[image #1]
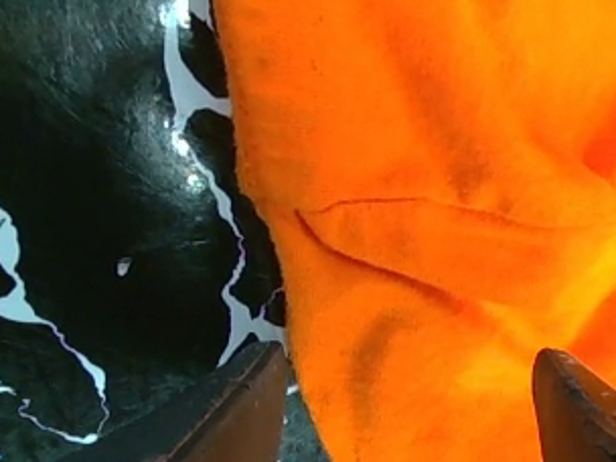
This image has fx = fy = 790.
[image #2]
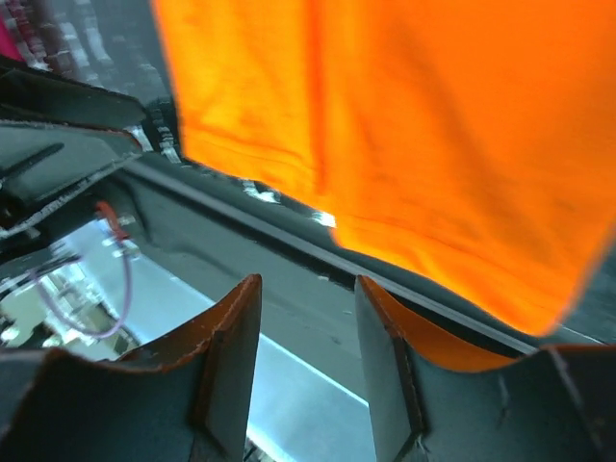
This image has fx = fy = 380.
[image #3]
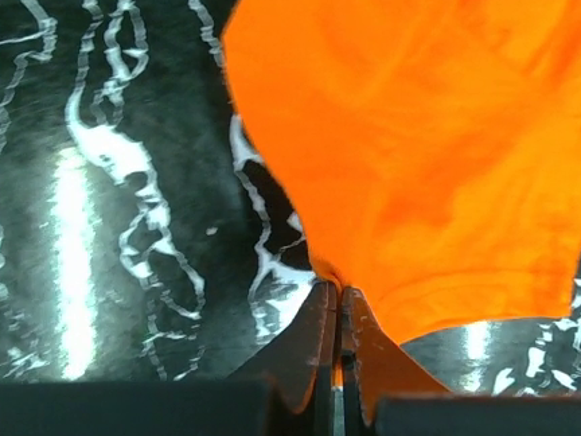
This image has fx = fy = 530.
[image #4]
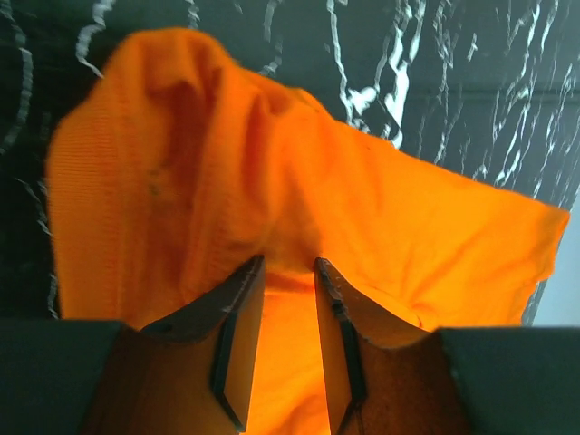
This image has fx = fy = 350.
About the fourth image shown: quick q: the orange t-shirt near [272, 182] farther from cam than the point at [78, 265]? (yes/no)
Yes
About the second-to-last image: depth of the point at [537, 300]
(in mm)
215 mm
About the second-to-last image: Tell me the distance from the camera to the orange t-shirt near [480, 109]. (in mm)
200 mm
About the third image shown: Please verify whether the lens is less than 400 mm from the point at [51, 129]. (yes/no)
Yes
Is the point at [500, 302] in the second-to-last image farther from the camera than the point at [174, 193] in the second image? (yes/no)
No
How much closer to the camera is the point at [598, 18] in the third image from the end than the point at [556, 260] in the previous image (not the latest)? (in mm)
118 mm
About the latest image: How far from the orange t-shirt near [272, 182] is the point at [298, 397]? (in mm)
125 mm
